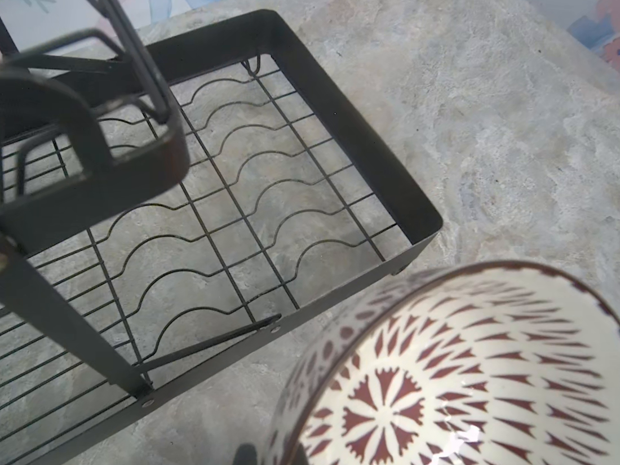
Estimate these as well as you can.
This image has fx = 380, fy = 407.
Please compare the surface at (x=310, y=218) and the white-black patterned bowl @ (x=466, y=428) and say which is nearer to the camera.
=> white-black patterned bowl @ (x=466, y=428)
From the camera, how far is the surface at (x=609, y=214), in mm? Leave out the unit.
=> 439
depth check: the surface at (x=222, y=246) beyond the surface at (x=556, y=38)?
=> nope
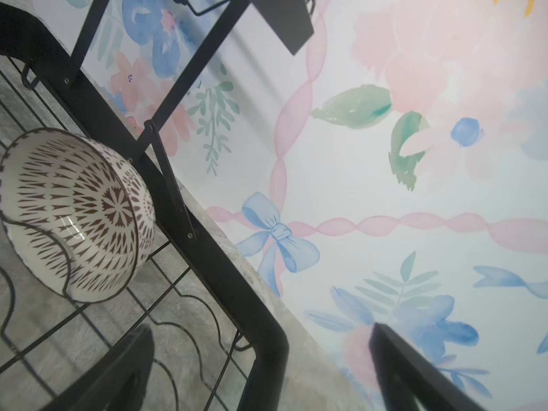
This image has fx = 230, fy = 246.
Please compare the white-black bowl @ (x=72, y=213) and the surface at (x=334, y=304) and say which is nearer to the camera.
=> white-black bowl @ (x=72, y=213)
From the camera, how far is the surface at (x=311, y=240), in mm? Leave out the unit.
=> 355
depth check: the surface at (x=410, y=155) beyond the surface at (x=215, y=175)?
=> nope
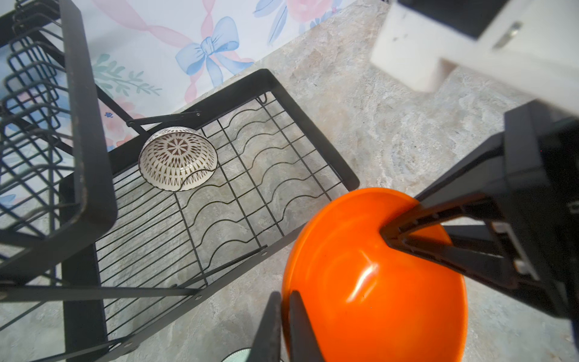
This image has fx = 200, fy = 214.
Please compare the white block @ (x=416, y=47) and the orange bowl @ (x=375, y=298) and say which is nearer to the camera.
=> white block
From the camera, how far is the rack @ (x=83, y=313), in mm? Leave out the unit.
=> 270
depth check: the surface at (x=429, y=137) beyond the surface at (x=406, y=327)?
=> yep
